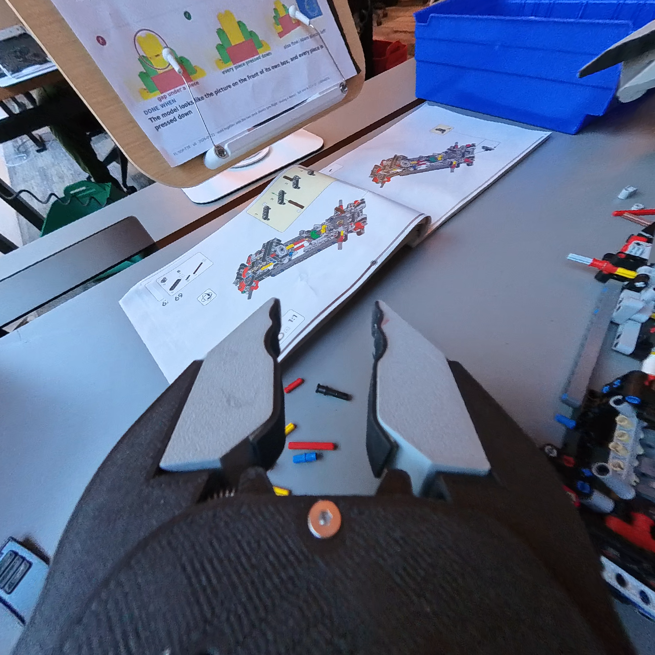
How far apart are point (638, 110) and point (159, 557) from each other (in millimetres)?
625

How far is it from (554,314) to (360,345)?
0.154 meters

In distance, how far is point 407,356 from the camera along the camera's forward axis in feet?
0.308

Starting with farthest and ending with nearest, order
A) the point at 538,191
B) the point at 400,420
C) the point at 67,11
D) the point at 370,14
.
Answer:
the point at 370,14
the point at 538,191
the point at 67,11
the point at 400,420

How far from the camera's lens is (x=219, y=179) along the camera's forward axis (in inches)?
16.17

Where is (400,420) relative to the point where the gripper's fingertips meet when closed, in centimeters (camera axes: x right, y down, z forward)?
(2.0, 3.9, -8.0)

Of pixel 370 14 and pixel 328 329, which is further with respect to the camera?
pixel 370 14

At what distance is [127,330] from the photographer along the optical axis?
0.885 feet

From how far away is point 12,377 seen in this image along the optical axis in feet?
0.840

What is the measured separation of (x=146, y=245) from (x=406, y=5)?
5507mm

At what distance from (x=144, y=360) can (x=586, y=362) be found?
34.1 cm

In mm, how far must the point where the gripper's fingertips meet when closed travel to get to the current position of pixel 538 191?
304

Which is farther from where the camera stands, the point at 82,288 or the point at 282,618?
the point at 82,288

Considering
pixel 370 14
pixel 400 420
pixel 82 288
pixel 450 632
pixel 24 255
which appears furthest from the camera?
pixel 370 14

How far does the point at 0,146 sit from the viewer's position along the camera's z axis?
2878mm

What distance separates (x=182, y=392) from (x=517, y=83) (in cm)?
52.7

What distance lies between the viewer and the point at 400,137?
401mm

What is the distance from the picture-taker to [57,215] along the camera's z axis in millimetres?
1411

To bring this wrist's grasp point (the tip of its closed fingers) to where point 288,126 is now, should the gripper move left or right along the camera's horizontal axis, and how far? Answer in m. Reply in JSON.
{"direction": "left", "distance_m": 0.046}

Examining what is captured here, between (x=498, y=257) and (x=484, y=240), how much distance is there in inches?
1.00

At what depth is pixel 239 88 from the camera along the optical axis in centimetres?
30.0

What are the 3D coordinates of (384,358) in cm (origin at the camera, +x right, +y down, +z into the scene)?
(1.9, 1.1, 9.4)

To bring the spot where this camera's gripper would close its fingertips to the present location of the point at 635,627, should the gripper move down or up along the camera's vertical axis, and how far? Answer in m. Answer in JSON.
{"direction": "down", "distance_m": 0.150}

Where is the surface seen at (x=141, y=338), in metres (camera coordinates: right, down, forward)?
(-0.177, 0.010, 0.261)

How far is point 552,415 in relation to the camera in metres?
0.176

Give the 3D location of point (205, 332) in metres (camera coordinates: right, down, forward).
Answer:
(-0.110, 0.004, 0.249)

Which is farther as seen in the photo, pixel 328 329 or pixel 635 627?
pixel 328 329
